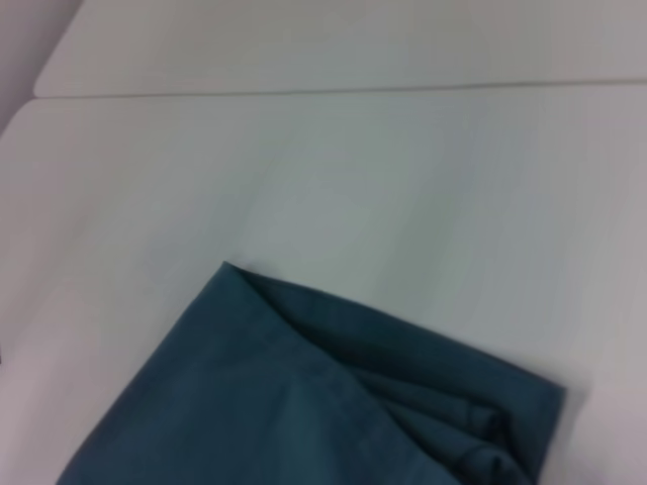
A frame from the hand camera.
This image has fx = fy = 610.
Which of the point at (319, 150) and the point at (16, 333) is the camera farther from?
The point at (16, 333).
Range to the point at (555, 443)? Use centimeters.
Roughly 26 centimeters from the viewpoint.
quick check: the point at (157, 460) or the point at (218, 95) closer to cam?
That's the point at (157, 460).
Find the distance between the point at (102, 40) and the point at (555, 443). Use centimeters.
Around 62 centimeters.
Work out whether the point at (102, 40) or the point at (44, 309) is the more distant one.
It's the point at (102, 40).
